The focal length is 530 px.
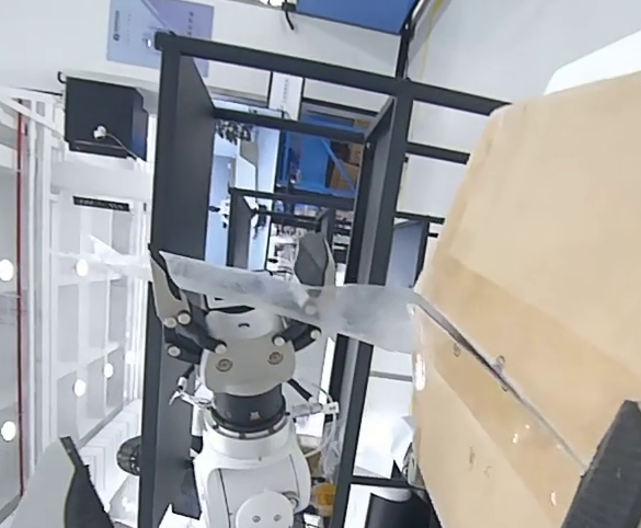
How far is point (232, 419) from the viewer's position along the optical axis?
1.360ft

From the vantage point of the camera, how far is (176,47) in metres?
0.75

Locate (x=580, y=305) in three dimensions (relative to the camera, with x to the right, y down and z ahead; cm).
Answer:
(9.4, 1.5, 18.7)

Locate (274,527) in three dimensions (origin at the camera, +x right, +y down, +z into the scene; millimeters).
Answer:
(-44, 229, 429)

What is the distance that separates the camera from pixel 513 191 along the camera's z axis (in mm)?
290

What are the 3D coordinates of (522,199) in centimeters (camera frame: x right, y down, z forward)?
(10.2, -3.2, 27.5)

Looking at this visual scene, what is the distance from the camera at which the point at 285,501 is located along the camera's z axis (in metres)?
0.43

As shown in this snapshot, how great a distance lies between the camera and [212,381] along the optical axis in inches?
15.47

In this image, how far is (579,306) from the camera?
0.619ft

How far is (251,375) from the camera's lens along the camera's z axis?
15.61 inches

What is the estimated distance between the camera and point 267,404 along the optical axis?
413 millimetres

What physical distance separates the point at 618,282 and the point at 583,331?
0.072ft

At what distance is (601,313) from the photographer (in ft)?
0.57
